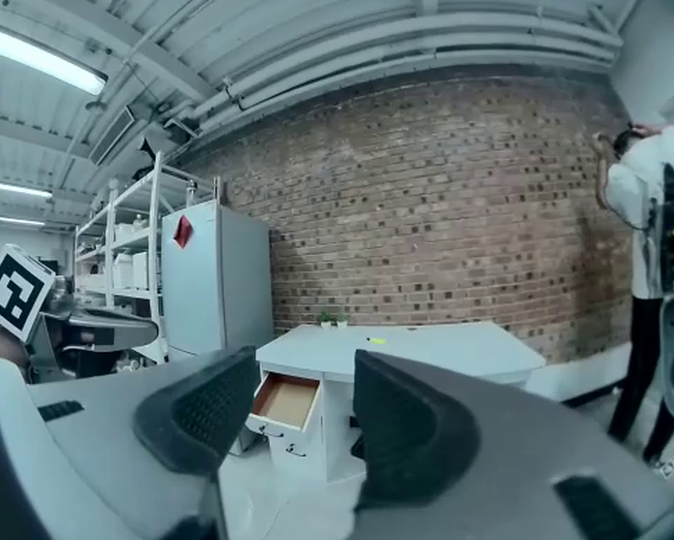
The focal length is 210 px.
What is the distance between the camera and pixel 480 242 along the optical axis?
3.822ft

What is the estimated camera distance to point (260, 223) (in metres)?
1.327

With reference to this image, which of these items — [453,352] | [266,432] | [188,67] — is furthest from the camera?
[188,67]

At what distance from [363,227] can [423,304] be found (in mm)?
594

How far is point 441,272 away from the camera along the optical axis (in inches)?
48.40

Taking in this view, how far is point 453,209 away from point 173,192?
2.058m

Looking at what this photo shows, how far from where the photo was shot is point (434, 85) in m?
1.156

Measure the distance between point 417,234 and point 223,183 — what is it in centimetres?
164.3

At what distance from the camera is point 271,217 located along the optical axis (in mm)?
1491

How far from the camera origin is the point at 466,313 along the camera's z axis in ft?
3.925

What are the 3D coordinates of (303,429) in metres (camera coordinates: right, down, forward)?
(-0.102, 0.590, 0.679)

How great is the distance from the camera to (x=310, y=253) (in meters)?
1.423

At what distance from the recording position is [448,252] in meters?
1.215

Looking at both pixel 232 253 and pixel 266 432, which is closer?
pixel 266 432

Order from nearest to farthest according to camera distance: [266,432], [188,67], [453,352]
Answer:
[266,432] → [453,352] → [188,67]

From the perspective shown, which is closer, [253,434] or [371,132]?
[253,434]

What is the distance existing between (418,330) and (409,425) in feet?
3.983

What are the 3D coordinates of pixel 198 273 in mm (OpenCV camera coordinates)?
(-708, 29, 936)

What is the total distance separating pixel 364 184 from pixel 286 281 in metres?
0.857

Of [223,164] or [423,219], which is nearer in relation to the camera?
[423,219]

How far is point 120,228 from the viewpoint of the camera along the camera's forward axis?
46.53 inches

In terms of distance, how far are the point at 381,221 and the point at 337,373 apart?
914 mm

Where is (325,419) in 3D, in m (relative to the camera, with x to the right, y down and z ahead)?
(-0.029, 0.677, 0.859)
